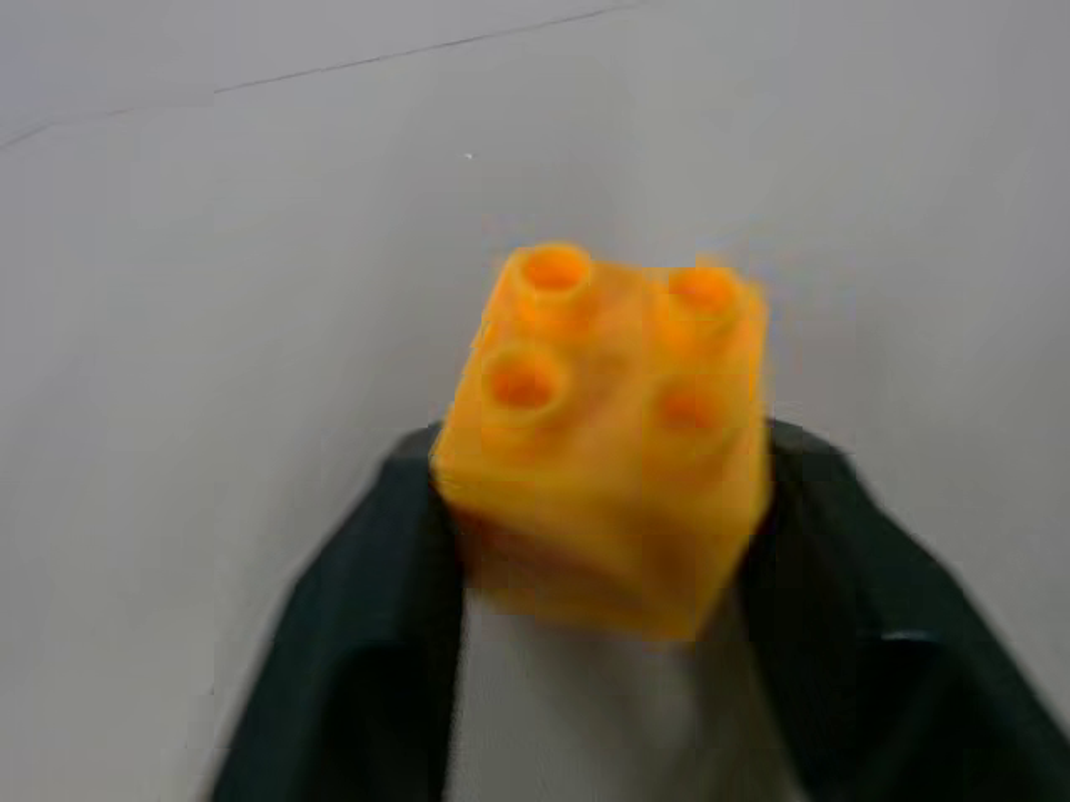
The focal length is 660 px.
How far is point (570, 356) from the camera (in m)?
0.075
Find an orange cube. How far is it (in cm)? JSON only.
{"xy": [606, 438], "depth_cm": 6.9}
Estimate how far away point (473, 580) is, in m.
0.081
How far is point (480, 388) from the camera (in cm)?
7.2
